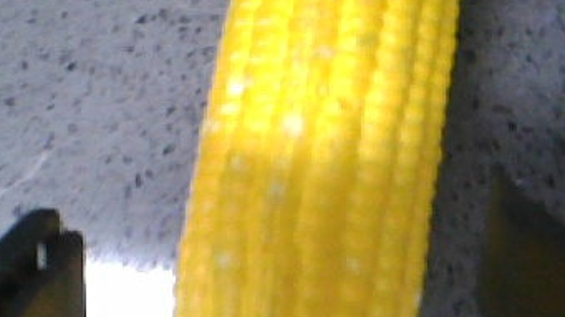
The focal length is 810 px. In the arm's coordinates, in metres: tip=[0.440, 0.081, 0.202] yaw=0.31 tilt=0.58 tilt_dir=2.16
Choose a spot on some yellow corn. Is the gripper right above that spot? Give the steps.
Yellow corn: pixel (302, 253)
Going straight down, the gripper lands at: (320, 247)
Offset right in the picture ≈ -0.004 m
Offset up in the picture ≈ -0.002 m
Picture right, in the arm's axes = (cos(yaw), sin(yaw)) = (cos(0.31), sin(0.31)) = (0.952, 0.305)
Picture up, in the arm's axes = (-sin(yaw), cos(yaw)) = (-0.305, 0.952)
Move = offset right × picture right + offset up × picture up = -0.004 × (0.952, 0.305) + (-0.002) × (-0.305, 0.952) = (-0.003, -0.003) m
Goal = tip + move = (0.440, 0.081) + (-0.003, -0.003) = (0.437, 0.078) m
Length of the move = √((-0.003)² + (-0.003)²) = 0.004 m
Lined up (within 0.02 m)? 0.004 < 0.02, so yes
